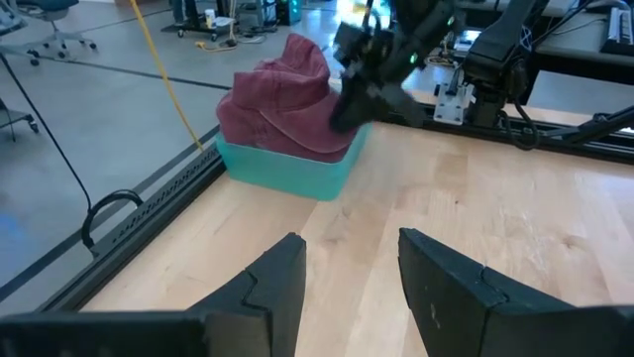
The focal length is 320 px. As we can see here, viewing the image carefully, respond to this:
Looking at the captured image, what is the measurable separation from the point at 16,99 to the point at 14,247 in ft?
6.664

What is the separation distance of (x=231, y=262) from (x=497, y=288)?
12.93 inches

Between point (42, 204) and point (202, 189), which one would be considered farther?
point (42, 204)

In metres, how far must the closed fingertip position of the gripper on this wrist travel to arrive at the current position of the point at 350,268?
0.252

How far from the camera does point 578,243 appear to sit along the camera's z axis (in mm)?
372

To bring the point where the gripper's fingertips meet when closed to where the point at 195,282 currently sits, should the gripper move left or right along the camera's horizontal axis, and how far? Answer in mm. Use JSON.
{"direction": "left", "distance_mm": 141}

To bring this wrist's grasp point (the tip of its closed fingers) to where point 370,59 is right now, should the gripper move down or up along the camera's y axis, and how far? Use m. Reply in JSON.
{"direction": "up", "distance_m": 0.162}

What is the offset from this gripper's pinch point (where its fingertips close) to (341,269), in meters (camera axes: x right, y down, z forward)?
(0.013, 0.075, 0.239)

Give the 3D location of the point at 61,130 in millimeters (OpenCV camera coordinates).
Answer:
(-1926, -386, 2369)

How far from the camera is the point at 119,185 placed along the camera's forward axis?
1844 mm

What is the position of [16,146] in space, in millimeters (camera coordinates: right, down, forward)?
(-2101, -248, 2198)

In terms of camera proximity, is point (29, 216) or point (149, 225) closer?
point (149, 225)

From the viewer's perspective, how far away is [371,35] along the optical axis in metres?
0.363

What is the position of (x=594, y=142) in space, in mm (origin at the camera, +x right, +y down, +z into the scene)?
(445, -64, 513)

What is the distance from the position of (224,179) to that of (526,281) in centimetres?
39.9

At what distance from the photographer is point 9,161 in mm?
2056

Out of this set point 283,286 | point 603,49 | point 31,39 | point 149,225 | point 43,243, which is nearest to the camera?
point 283,286

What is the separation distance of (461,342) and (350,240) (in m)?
0.314

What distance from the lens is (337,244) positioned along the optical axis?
375 millimetres

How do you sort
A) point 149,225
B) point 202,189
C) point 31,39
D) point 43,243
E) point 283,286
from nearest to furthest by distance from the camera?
point 283,286, point 149,225, point 202,189, point 43,243, point 31,39

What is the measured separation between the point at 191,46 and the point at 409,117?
4310mm

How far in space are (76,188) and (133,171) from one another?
12.00 inches

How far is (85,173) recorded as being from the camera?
1943 millimetres

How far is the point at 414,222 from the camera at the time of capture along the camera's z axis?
402 millimetres

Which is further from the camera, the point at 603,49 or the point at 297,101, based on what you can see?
the point at 603,49

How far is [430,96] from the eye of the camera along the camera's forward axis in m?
0.674

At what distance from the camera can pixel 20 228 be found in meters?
1.587
